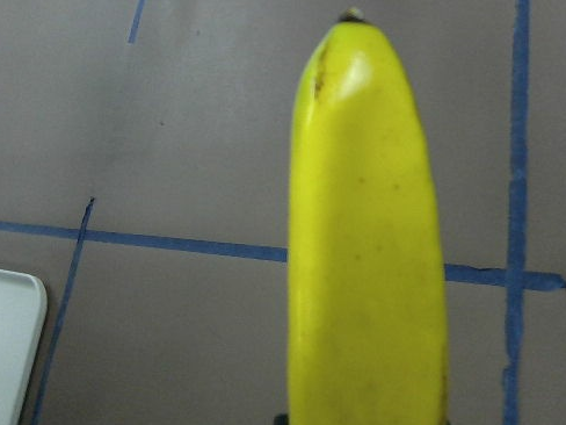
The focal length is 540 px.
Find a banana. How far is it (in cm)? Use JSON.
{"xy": [368, 305], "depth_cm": 10.1}
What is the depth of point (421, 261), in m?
0.10
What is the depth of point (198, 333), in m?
0.41
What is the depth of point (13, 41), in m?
0.72
